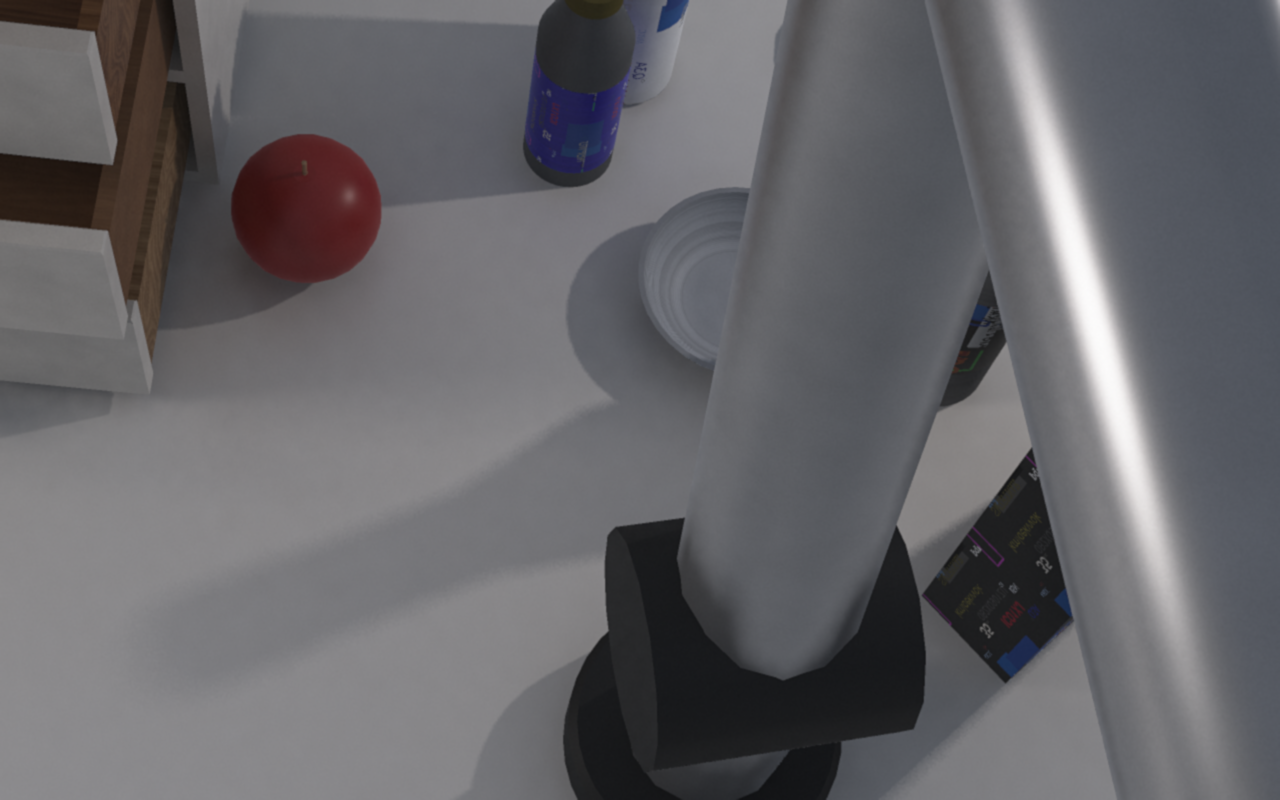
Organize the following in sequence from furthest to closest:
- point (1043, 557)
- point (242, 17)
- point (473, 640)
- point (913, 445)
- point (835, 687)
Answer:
1. point (242, 17)
2. point (473, 640)
3. point (1043, 557)
4. point (835, 687)
5. point (913, 445)

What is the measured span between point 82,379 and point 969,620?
1.486 ft

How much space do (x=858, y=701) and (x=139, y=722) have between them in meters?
0.361

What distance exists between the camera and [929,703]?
1.004m

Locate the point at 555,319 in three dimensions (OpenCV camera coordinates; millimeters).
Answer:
(-45, -42, 1068)

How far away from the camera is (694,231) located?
108.6 centimetres

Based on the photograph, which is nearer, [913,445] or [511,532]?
[913,445]

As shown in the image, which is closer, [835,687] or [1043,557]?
[835,687]

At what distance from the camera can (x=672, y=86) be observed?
1.138m

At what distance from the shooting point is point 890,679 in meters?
0.788

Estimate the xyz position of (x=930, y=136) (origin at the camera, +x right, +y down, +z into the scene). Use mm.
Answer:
(75, -68, 526)

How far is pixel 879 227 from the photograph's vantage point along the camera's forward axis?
1.829ft

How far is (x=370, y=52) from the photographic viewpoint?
3.686 ft

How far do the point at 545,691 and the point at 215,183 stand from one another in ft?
1.072

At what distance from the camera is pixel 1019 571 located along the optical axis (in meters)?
0.930

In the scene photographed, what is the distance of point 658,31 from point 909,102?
564 millimetres

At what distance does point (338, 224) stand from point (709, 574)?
0.353 meters

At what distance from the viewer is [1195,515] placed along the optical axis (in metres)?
0.365

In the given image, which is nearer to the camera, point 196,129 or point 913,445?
point 913,445

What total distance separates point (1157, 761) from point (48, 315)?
64.9cm

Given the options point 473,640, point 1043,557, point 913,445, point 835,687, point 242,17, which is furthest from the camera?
point 242,17

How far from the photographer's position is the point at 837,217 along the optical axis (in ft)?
1.840

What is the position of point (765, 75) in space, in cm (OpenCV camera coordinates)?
(7.1, -18.4, 114.9)
